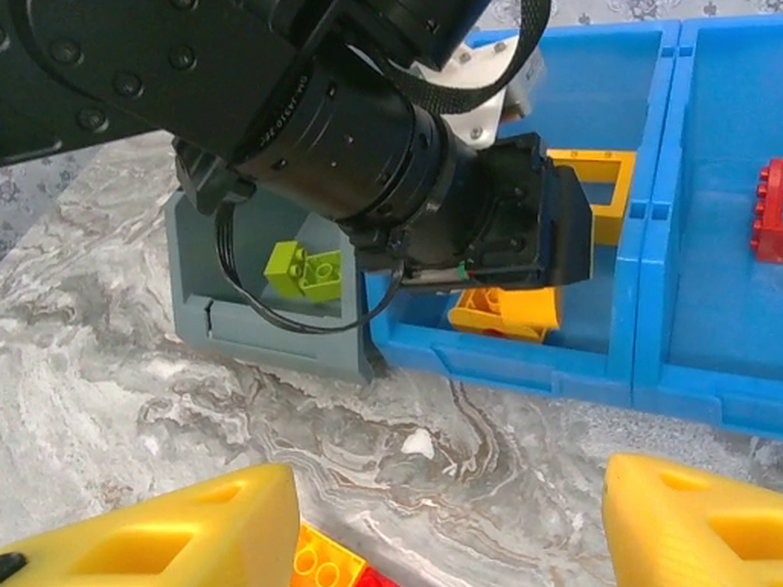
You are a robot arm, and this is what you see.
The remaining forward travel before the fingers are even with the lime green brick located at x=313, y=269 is 344 millimeters.
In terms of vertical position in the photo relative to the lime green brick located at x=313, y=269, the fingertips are further down.
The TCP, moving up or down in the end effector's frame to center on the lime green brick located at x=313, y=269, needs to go 129 millimeters down.
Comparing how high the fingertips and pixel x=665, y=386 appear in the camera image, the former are lower.
